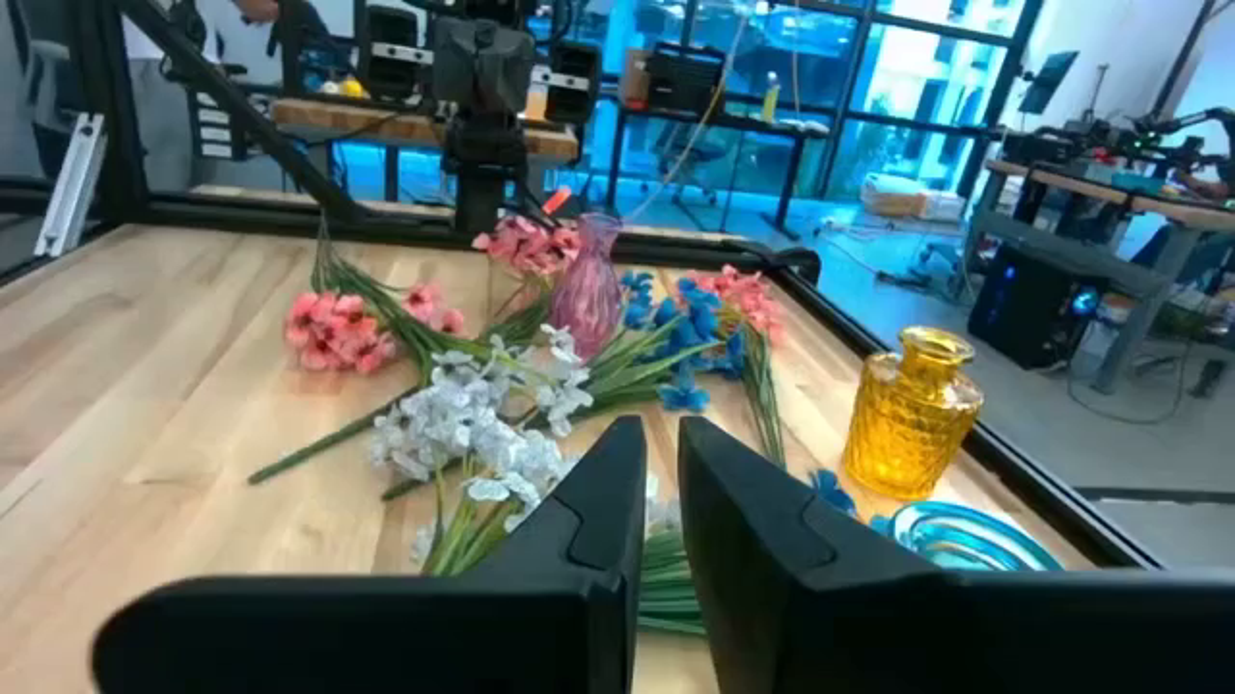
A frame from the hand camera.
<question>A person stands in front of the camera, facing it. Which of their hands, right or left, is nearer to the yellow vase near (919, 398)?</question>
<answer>left</answer>
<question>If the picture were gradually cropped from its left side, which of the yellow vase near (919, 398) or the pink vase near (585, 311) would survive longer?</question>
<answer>the yellow vase</answer>
